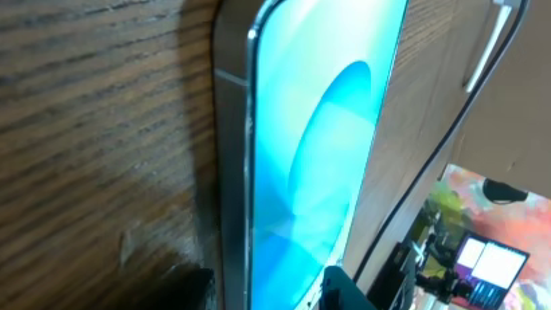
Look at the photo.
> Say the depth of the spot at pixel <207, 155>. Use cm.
7.7 centimeters
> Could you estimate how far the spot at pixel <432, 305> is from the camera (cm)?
203.5 centimeters
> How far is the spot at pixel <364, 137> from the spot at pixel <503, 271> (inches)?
102.6 inches
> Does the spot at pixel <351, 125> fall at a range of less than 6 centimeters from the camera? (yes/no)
no
